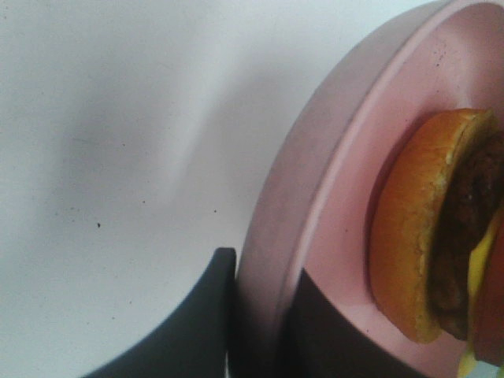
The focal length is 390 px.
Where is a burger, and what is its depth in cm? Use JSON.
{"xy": [436, 261], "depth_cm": 13.2}
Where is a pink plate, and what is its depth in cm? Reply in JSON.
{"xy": [435, 59], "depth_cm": 13.9}
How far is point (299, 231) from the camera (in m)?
0.078
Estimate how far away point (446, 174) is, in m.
0.132
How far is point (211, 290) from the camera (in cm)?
9.0
